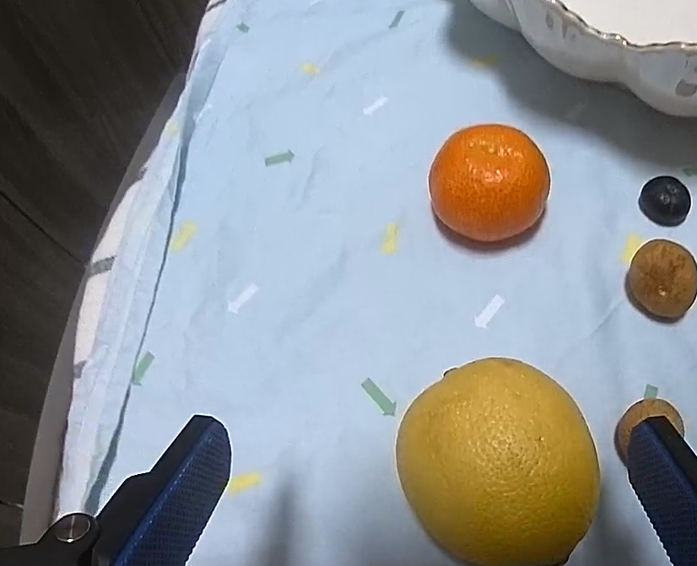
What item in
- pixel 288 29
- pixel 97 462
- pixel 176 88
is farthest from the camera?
pixel 176 88

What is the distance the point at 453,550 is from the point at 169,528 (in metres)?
0.08

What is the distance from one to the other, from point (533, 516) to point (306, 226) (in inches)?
5.77

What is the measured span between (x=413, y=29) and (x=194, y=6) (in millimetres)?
711

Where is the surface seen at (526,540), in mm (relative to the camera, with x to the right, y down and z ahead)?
(41, 63, 110)

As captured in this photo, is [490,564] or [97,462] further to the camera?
[97,462]

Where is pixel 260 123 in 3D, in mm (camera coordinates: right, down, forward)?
(-46, -79, 251)

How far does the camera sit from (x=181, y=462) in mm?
92

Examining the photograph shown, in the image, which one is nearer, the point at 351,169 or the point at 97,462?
the point at 97,462

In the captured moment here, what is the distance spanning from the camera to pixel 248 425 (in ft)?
0.59

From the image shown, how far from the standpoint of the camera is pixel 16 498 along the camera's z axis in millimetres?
601

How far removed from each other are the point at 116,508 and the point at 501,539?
87 millimetres

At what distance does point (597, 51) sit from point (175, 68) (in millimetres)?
964

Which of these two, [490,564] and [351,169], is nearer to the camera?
[490,564]

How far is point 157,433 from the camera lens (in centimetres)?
18.7

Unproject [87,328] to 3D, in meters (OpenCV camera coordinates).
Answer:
(-0.126, 0.021, 0.226)

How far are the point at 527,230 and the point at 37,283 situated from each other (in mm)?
718

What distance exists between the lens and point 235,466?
0.575 feet

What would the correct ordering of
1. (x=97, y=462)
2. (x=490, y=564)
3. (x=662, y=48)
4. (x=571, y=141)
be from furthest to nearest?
1. (x=571, y=141)
2. (x=97, y=462)
3. (x=662, y=48)
4. (x=490, y=564)

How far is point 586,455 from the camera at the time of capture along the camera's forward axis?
11.7 centimetres

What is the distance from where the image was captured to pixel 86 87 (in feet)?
2.38

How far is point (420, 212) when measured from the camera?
0.21m

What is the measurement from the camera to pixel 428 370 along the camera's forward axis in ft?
0.58
